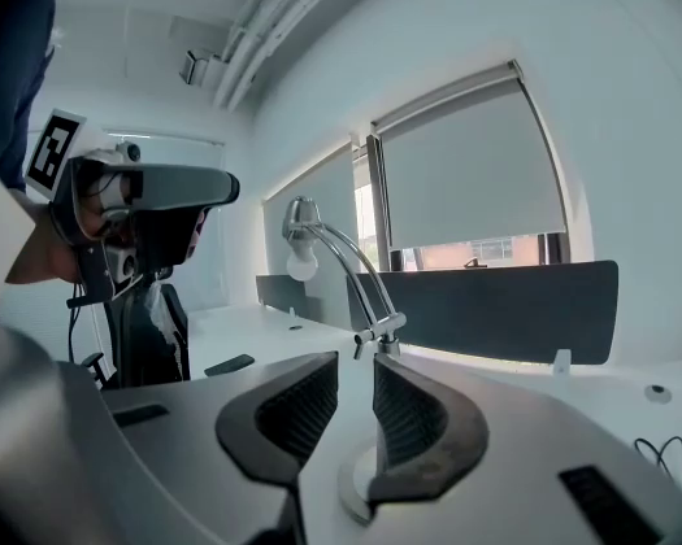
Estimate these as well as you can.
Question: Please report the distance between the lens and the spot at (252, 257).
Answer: 1848mm.

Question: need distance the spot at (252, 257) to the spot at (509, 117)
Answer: 2082mm.

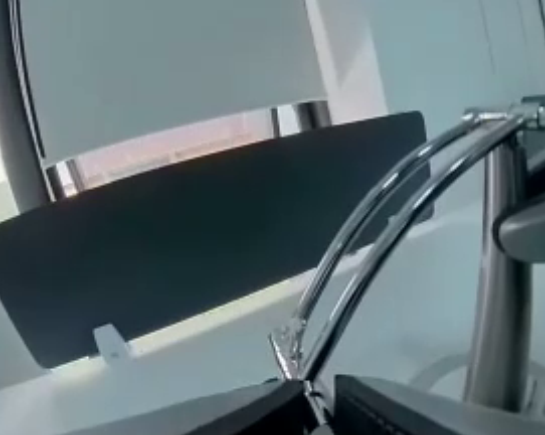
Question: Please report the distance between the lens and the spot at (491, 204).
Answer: 131mm.

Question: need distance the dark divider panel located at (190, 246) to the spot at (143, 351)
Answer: 185mm.

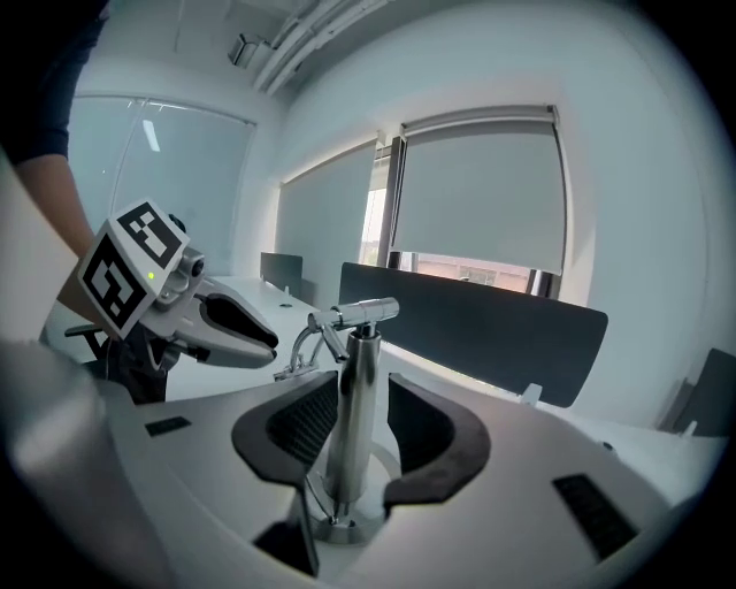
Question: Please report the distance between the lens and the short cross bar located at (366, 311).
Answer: 110mm.

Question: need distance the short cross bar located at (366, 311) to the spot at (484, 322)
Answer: 384mm.

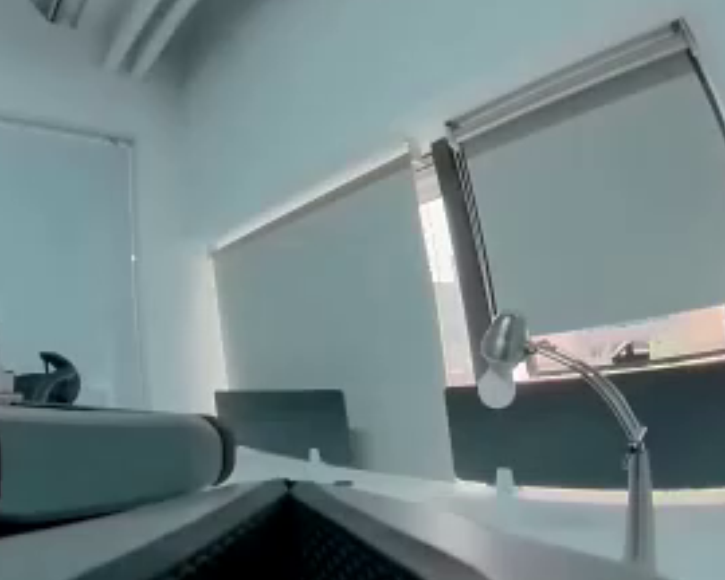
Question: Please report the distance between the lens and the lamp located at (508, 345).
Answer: 495mm.

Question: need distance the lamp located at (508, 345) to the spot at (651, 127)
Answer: 840mm.

